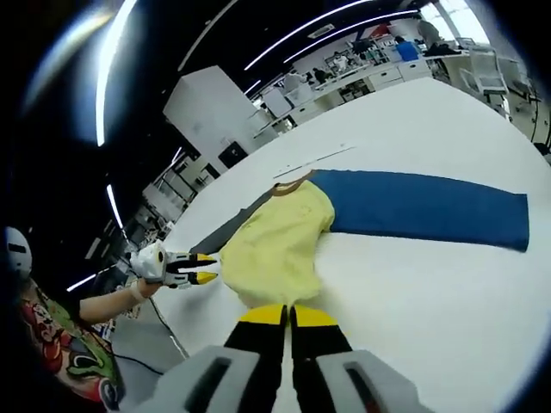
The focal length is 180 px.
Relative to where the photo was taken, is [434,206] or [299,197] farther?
[299,197]

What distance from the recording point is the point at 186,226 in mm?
1077

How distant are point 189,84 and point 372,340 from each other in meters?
3.371

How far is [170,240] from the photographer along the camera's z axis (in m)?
1.225

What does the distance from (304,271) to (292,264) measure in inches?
0.79

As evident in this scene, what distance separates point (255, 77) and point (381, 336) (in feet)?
20.587

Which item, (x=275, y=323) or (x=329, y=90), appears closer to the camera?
(x=275, y=323)

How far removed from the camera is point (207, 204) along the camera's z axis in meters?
1.055

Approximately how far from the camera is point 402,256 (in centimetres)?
17.2

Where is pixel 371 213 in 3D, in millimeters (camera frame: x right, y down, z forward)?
(124, -8, 245)

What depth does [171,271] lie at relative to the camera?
1.149 ft

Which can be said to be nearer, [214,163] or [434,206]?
[434,206]

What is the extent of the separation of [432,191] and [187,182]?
6.412 metres

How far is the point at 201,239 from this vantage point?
26.00 inches

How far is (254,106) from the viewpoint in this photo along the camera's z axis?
3003 mm

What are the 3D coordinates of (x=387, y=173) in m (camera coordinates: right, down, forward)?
(0.178, -0.080, 0.276)

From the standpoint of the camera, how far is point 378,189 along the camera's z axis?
0.875 feet

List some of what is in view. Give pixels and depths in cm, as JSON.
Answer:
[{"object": "white table", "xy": [431, 284], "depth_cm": 12.8}, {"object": "blue strip", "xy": [431, 210], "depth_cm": 17.8}]
